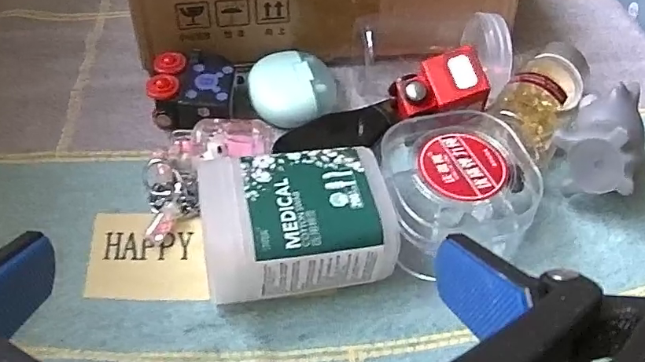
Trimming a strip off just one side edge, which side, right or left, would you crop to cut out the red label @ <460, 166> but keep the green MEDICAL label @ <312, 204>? Right.
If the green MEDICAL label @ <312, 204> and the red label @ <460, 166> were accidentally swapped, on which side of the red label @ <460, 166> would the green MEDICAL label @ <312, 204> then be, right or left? Right.
